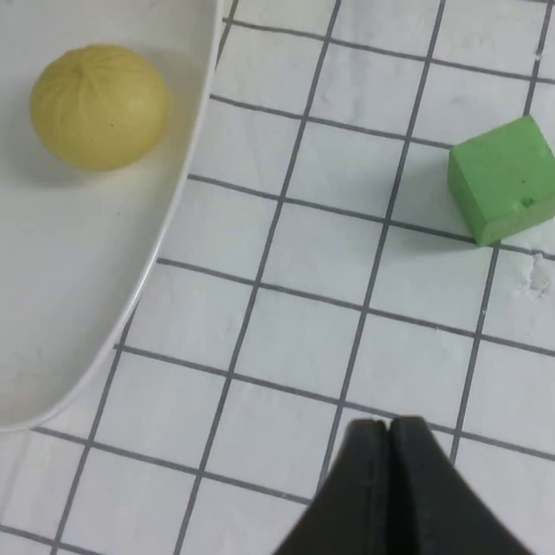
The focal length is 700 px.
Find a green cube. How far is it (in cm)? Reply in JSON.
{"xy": [508, 186], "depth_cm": 26.6}
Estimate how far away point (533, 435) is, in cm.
27.6
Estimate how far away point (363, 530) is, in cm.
8.1
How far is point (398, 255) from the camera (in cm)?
30.0
